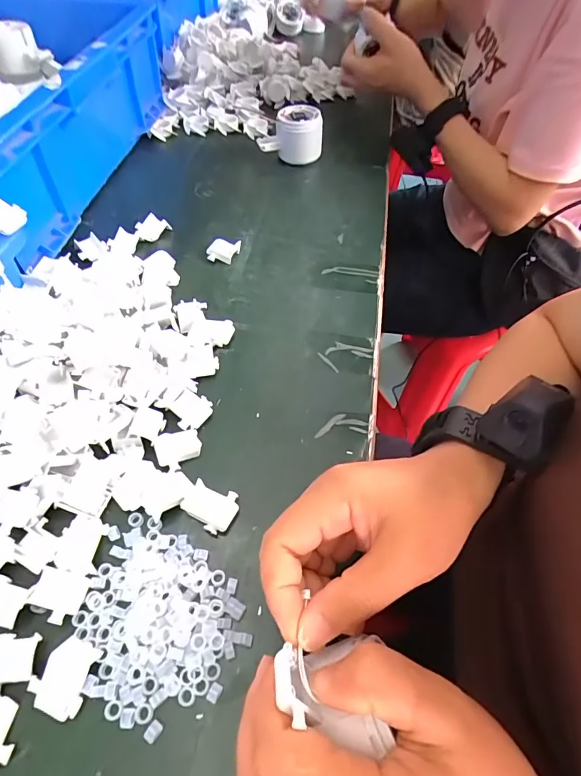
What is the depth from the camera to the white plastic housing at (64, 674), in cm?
22.7
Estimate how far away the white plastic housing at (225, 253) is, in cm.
43.7
